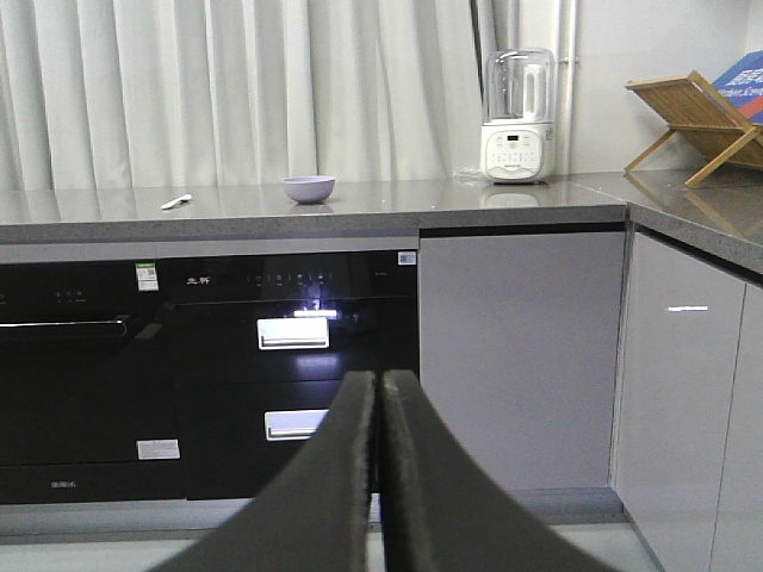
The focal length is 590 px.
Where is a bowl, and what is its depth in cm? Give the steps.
Location: (303, 190)
Opposite edges: (285, 190), (332, 188)
Size in pixels = sqrt((332 - 285)**2 + (190 - 188)**2) = 47 px
True size ~ 11.0 cm
Depth = focal length * true size / size in pixels = 590 * 11.0 / 47 = 138.1 cm
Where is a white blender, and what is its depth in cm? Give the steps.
Location: (520, 86)
Opposite edges: (517, 181), (519, 49)
Size in pixels = sqrt((519 - 517)**2 + (181 - 49)**2) = 132 px
True size ~ 37.0 cm
Depth = focal length * true size / size in pixels = 590 * 37.0 / 132 = 165.4 cm
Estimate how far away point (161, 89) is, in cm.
187.4
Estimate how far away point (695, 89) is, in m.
1.405
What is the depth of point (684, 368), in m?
1.095
